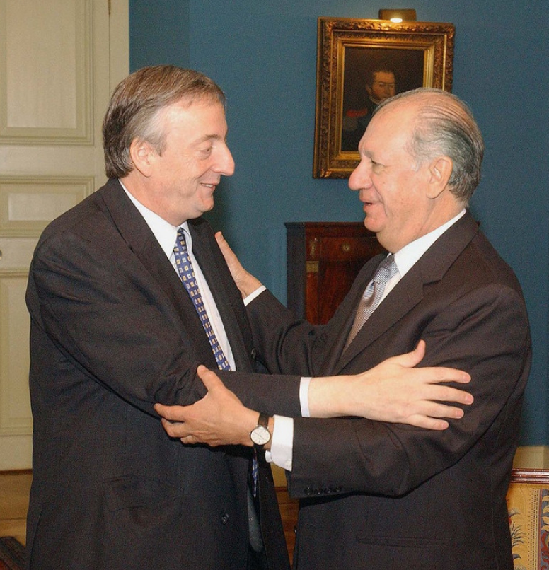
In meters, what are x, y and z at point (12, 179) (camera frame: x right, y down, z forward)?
(-1.78, -0.71, 5.94)

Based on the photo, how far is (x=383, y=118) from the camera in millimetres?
2333

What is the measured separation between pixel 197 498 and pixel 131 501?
0.56ft

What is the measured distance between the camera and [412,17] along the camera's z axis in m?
5.28

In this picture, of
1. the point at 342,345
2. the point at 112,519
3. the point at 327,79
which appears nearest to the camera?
the point at 112,519

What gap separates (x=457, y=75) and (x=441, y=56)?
0.74ft

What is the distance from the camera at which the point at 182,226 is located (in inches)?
99.8

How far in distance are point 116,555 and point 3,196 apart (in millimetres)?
4313

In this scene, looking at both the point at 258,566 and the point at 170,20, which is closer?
the point at 258,566

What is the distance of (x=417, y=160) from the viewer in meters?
2.25

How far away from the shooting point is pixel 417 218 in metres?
2.30

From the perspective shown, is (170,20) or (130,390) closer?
(130,390)

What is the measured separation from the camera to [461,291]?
2.07 m

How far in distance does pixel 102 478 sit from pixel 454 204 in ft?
3.67

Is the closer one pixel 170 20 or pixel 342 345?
pixel 342 345

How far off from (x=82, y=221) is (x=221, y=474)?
29.1 inches

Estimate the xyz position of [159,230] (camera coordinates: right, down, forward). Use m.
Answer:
(-0.31, -0.15, 2.38)

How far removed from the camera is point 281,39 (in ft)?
17.3

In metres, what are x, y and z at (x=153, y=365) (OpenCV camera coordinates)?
(-0.29, 0.19, 2.08)

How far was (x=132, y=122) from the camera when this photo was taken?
90.5 inches

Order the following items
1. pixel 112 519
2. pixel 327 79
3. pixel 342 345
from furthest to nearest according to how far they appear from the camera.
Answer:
pixel 327 79 > pixel 342 345 > pixel 112 519

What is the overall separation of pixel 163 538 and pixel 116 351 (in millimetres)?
466

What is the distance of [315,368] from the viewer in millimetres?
2707
